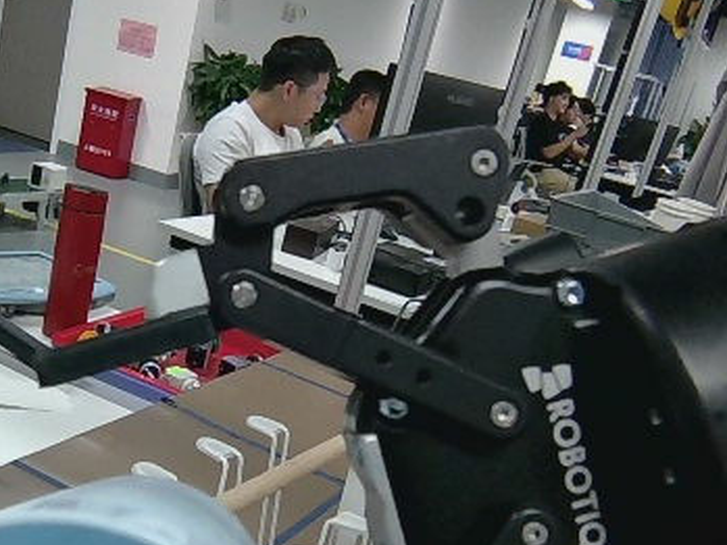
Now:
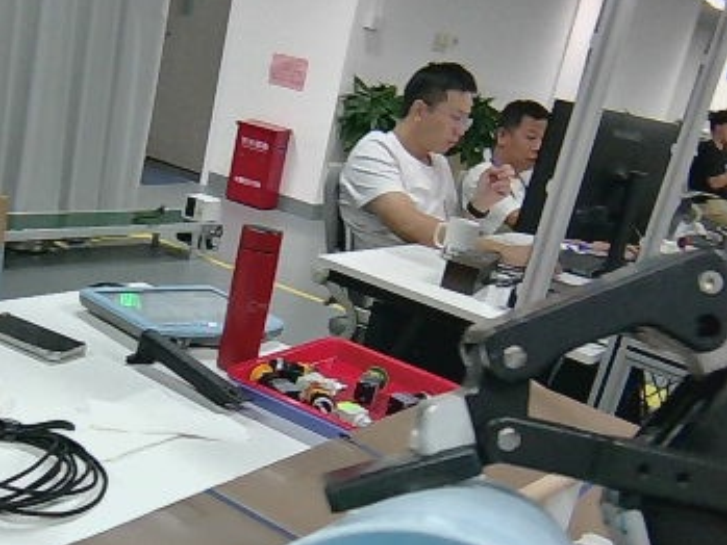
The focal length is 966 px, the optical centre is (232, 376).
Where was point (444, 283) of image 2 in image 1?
[286, 249]
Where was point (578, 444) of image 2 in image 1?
moved
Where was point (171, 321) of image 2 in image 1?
out of view
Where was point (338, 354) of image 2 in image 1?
hidden
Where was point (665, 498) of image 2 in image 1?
moved
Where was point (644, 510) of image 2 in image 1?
moved
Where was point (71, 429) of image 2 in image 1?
out of view
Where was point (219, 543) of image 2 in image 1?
hidden
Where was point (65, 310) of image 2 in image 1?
out of view
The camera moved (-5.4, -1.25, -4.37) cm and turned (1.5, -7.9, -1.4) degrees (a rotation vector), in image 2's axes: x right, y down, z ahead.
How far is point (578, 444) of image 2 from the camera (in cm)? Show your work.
In image 1: it moved, so can't triangulate
Depth by eye ≈ 24.6 cm
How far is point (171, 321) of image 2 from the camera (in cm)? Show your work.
In image 1: out of view, so can't triangulate
Depth by eye ≈ 152.0 cm
